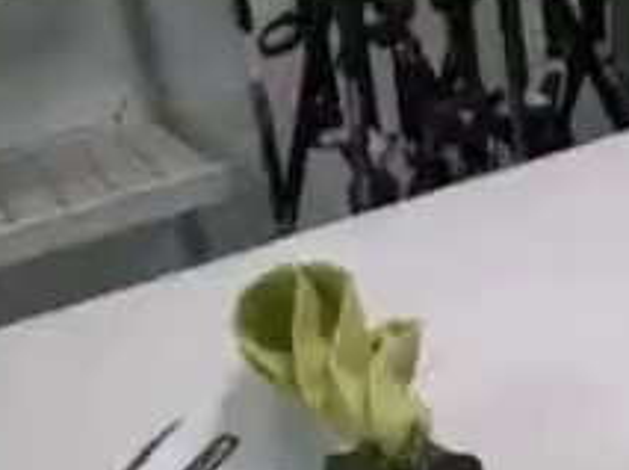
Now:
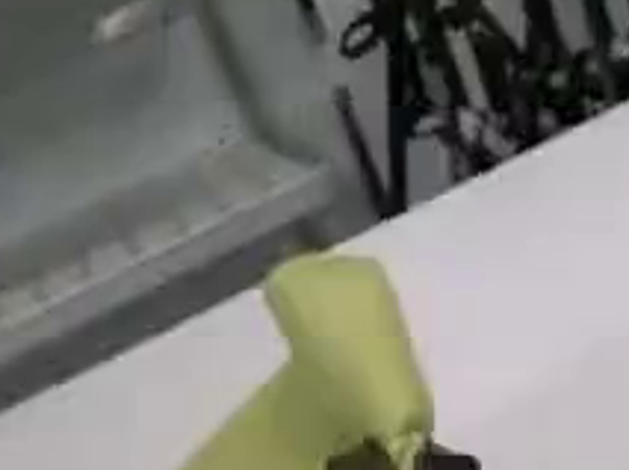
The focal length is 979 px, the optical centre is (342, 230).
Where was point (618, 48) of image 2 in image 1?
[530, 96]
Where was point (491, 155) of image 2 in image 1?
[392, 179]
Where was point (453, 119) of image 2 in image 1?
[361, 137]
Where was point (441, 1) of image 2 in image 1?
[369, 15]
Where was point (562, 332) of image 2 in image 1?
[489, 385]
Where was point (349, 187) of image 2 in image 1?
[252, 188]
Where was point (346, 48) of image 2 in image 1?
[265, 45]
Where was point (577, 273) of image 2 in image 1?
[505, 323]
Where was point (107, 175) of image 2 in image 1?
out of view
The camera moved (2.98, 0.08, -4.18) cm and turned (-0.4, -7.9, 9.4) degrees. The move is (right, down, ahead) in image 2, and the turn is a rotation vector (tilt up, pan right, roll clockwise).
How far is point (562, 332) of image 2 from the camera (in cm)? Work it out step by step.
Same point in image 1: (489, 385)
Lens distortion: small
Without the rotation = (489, 385) rotated by (0.4, 7.9, -9.4) degrees = (654, 345)
Disparity in x = 654 - 562 = 92 px
Pixels from centre = 654 - 342 = 312 px
Depth = (focal length × move right - pixels from centre × move ahead) / disparity = (979 × 2.98 - 312 × (-4.18)) / 92 = (2917.42 - (-1304.16)) / 92 = 4221.58 / 92 = 45.9 cm
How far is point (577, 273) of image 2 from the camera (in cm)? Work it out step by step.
Same point in image 1: (505, 323)
Lens distortion: small
Without the rotation = (505, 323) rotated by (0.4, 7.9, -9.4) degrees = (660, 279)
Disparity in x = 660 - 577 = 83 px
Pixels from centre = 660 - 342 = 318 px
Depth = (focal length × move right - pixels from centre × move ahead) / disparity = (979 × 2.98 - 318 × (-4.18)) / 83 = (2917.42 - (-1329.24)) / 83 = 4246.66 / 83 = 51.2 cm
